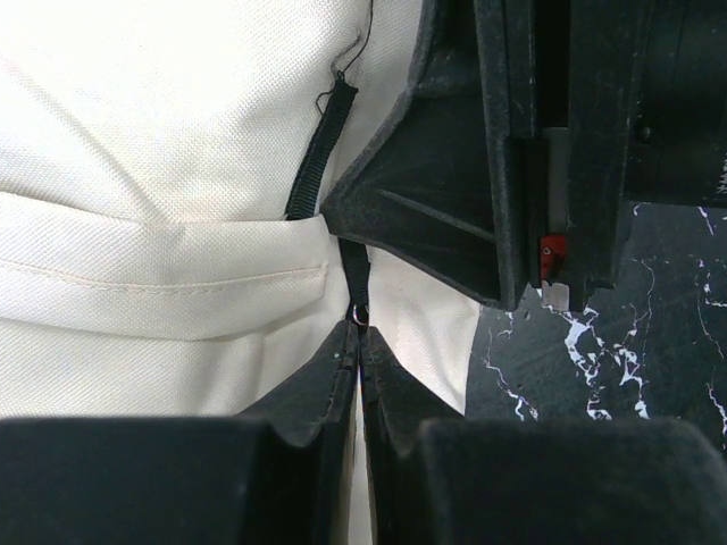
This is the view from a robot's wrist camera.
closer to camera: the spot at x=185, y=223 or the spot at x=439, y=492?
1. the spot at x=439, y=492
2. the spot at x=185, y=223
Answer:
1.
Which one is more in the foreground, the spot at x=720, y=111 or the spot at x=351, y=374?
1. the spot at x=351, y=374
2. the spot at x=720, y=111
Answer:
2.
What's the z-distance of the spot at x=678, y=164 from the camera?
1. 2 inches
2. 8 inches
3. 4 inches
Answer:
3.
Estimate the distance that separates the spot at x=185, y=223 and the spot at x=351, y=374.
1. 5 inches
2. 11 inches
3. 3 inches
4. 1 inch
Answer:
3.
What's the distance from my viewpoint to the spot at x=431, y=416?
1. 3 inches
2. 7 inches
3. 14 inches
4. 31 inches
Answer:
1.
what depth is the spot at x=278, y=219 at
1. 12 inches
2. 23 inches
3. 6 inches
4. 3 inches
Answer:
3.
